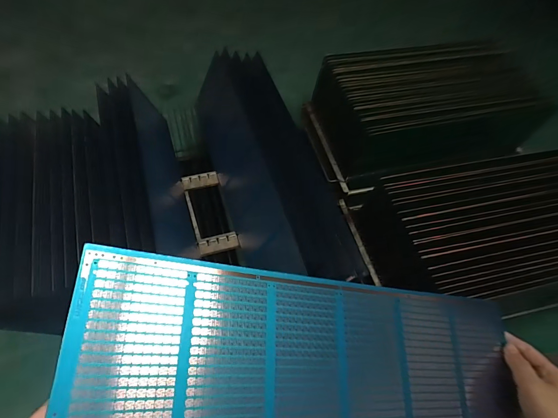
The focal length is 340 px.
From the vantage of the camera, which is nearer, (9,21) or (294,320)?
(294,320)

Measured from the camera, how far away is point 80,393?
223mm

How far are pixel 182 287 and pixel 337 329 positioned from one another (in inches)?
6.71

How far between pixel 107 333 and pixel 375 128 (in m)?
0.826

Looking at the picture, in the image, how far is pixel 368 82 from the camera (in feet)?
3.264

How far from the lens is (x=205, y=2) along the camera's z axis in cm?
167.1

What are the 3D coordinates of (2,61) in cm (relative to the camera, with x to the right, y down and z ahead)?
(-125.1, -66.6, 140.4)

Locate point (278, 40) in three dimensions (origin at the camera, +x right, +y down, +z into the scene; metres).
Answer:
(-0.011, -0.855, 1.722)

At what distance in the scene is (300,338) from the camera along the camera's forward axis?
1.090ft

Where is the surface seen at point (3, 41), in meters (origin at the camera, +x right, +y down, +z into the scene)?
(-1.247, -0.760, 1.410)

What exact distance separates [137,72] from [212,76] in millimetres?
904

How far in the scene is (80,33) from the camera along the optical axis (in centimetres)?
151.8

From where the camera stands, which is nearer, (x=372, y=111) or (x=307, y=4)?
(x=372, y=111)

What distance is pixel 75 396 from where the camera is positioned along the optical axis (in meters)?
0.220

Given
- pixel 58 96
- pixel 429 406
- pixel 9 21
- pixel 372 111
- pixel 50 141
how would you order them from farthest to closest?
1. pixel 9 21
2. pixel 58 96
3. pixel 372 111
4. pixel 50 141
5. pixel 429 406

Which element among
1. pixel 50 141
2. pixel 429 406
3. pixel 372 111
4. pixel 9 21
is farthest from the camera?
pixel 9 21

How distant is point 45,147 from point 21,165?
4.3 cm

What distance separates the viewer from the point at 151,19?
5.409 feet

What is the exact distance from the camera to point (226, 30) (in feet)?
5.632

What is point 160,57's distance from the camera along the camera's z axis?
67.49 inches

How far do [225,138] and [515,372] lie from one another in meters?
0.571

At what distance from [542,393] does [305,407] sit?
28.5 centimetres

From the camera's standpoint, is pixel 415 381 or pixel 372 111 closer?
pixel 415 381
